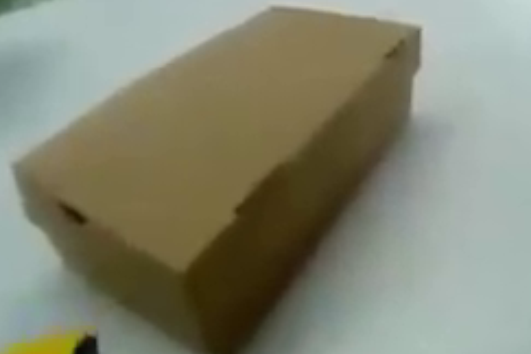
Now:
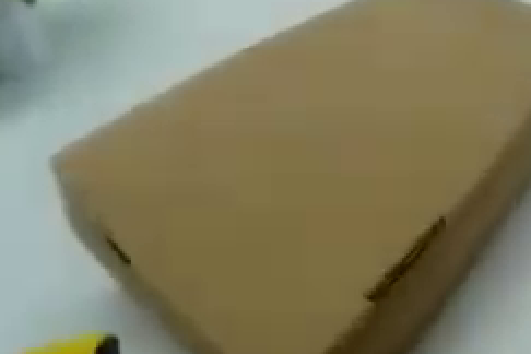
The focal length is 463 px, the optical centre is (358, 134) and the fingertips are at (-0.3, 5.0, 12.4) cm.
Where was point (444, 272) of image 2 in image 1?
[305, 207]
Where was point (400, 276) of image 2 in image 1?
[259, 203]
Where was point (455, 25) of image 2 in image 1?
[306, 40]
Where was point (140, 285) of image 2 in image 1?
[90, 236]
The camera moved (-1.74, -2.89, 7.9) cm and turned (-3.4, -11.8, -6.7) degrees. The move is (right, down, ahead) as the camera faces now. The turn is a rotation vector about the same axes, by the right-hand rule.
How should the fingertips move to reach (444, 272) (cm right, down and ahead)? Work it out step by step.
Match in image 1: (305, 207)
Lens distortion: small
Corrected for the turn = (305, 207) rotated by (3.4, 11.8, 6.7) degrees = (394, 178)
Shift in y = 178 - 272 = -94 px
Pixels from centre = 178 - 134 = 44 px
Depth = (focal length * move down - pixels from centre * move ahead) / shift = (463 * (-2.89) - 44 * 7.9) / (-94) = (-1338.07 - 347.6) / (-94) = -1685.67 / (-94) = 17.9 cm
Right of the camera ~ 3.5 cm
Down from the camera ~ 5.6 cm
Offset = (right, down, depth) - fingertips = (3.5, 5.6, 17.9) - (-0.3, 5.0, 12.4) = (3.8, 0.6, 5.5) cm
Between the fingers? no
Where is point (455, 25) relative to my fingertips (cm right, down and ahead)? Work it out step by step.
Match in image 1: (306, 40)
Lens distortion: too large to triangulate
Depth by eye ~ 27.7 cm
Right of the camera ~ 6.0 cm
Down from the camera ~ -6.8 cm
Offset = (right, down, depth) - fingertips = (6.0, -6.8, 27.7) - (-0.3, 5.0, 12.4) = (6.3, -11.8, 15.3) cm
Between the fingers? no
